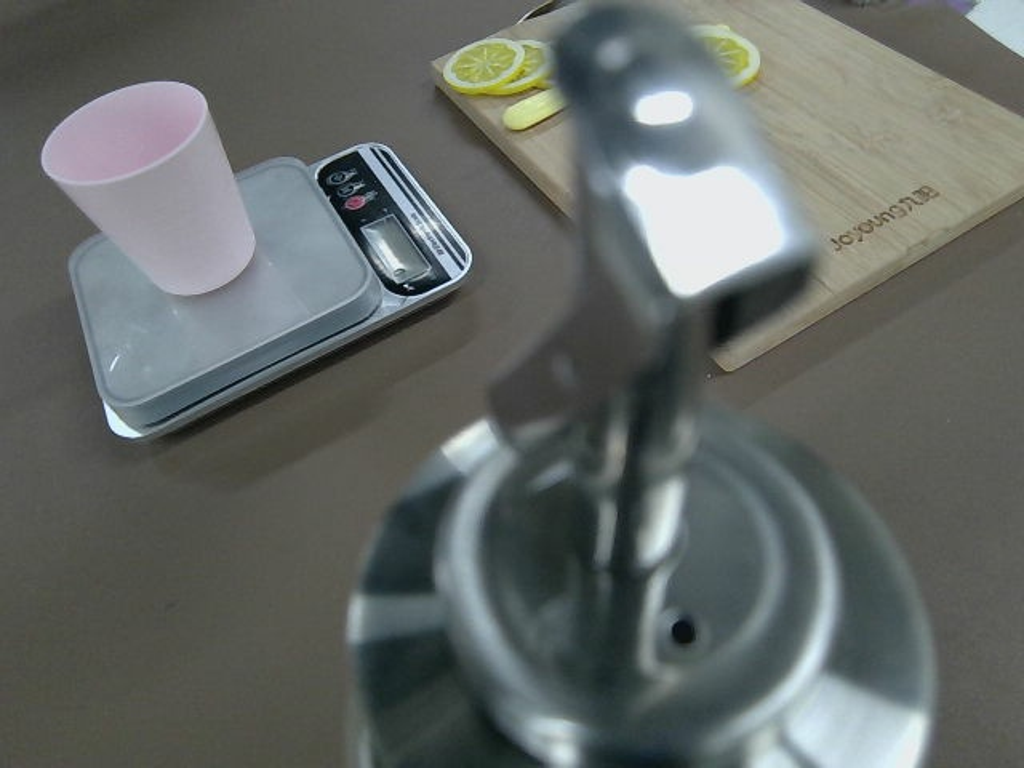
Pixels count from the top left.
Question: Would the pink cup near (122, 140) go between two walls 100 millimetres apart?
[A] Yes [B] No
Answer: A

Question: Depth to the bamboo cutting board near (898, 159), please.
[A] 208 millimetres [B] 1572 millimetres [C] 801 millimetres [D] 408 millimetres
Answer: D

Question: Give an estimate of the distance between the bamboo cutting board near (898, 159) and the kitchen scale near (357, 248).
[A] 214 millimetres [B] 300 millimetres [C] 152 millimetres [D] 422 millimetres
Answer: B

Question: How far does the kitchen scale near (357, 248) lie from the point of view of this shot?
[A] 111 millimetres [B] 170 millimetres [C] 392 millimetres [D] 258 millimetres
Answer: C

